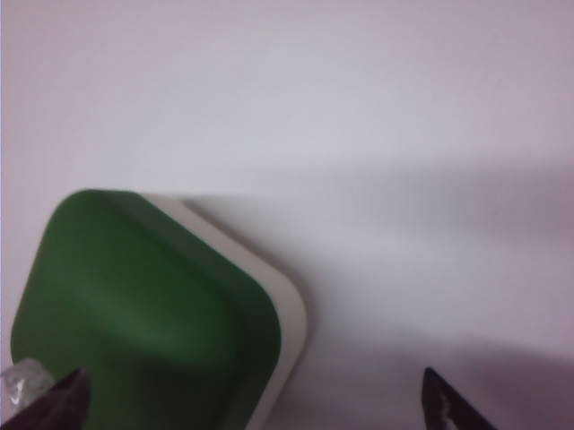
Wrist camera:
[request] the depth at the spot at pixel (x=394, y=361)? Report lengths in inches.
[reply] 5.9in
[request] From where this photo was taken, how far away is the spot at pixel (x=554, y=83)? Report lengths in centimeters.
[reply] 12.8cm
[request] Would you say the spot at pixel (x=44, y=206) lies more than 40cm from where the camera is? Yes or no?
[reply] No
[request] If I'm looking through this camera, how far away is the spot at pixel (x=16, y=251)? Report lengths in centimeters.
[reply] 27.6cm
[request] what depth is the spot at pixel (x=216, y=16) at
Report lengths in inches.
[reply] 7.8in
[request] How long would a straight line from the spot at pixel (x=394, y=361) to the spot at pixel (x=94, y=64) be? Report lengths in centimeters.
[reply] 22.9cm
